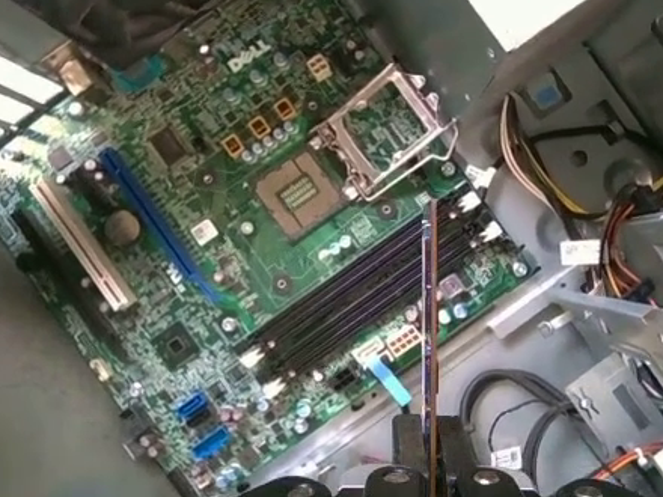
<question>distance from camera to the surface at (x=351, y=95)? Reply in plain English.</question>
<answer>349 mm, roughly.</answer>
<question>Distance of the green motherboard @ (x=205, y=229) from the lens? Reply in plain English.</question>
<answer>Looks like 355 mm.</answer>
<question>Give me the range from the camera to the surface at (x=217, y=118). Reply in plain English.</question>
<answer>Roughly 355 mm.</answer>
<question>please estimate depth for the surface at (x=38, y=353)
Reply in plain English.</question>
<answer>The depth is 333 mm.</answer>
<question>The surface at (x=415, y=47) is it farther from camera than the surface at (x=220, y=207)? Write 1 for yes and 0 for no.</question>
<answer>0</answer>
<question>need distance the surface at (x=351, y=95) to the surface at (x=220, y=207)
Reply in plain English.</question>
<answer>It's about 100 mm.</answer>
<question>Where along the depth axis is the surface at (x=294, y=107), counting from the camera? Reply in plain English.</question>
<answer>About 350 mm.</answer>
